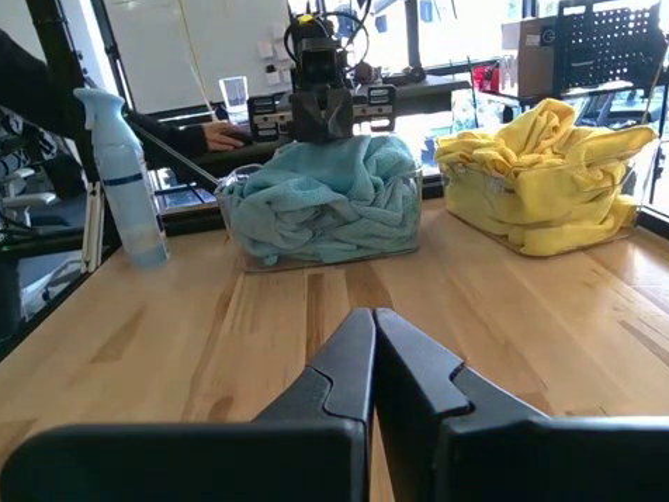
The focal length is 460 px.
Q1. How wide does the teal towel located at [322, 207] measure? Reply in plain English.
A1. Around 0.141 m, I'd say.

